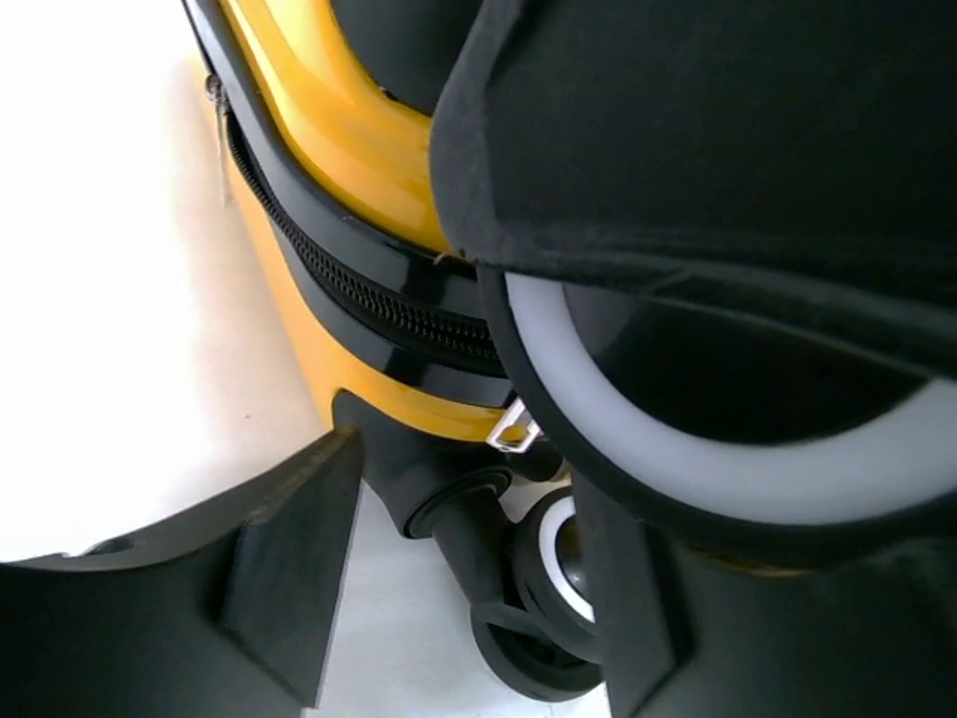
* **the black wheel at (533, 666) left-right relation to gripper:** Right.
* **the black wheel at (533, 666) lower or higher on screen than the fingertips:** Lower.
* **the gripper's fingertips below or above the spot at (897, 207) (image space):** Below.
